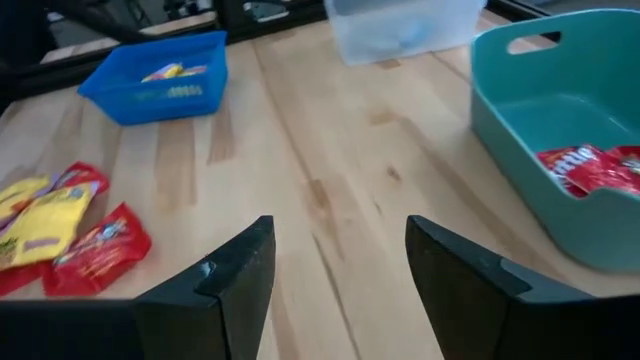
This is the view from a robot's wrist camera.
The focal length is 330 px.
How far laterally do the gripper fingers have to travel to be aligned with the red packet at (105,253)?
Left by 6.9 in
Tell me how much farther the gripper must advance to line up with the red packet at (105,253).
4.5 in
